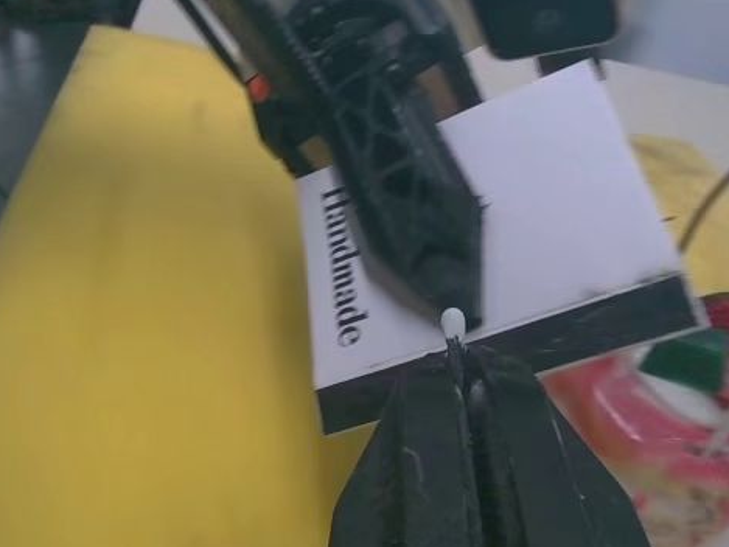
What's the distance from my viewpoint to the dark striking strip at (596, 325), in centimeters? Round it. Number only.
12
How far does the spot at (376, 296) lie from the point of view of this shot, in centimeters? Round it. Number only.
14
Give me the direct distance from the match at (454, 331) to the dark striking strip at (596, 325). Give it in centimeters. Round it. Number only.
3
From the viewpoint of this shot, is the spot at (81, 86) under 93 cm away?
yes
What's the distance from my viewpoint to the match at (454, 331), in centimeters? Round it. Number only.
11
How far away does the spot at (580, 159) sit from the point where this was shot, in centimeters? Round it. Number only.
14
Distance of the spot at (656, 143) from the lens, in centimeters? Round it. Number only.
53
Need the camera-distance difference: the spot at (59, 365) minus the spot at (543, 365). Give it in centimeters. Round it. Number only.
10
